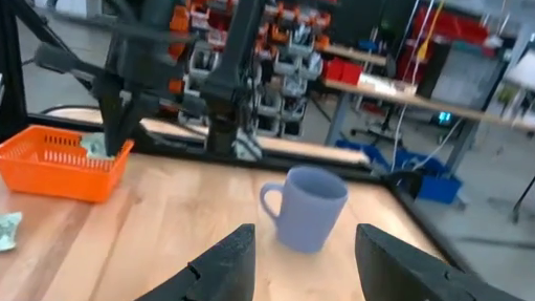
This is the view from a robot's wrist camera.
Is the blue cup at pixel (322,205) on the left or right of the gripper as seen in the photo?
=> right
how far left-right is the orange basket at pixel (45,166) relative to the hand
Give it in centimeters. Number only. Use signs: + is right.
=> -29.8
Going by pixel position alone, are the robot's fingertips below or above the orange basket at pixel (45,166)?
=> below
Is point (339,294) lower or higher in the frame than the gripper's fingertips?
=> lower
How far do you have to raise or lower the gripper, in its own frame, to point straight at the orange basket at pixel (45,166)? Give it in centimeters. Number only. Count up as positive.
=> -7.9
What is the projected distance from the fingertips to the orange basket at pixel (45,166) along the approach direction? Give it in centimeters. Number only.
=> 30.9
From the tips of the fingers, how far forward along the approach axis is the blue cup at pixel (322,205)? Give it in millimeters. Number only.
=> 300
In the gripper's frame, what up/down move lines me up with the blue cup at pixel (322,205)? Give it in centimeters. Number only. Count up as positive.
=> -12.8
